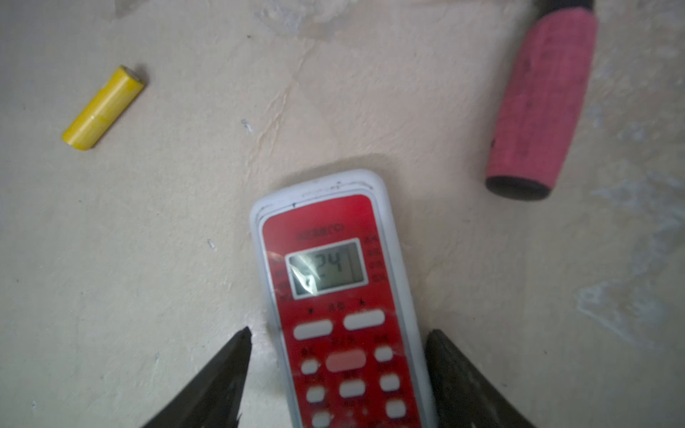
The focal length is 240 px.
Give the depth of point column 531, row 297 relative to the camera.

9.3cm

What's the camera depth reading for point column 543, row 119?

7.4cm

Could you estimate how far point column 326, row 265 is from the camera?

8.5cm

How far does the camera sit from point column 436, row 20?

9.7cm

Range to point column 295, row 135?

10.6cm

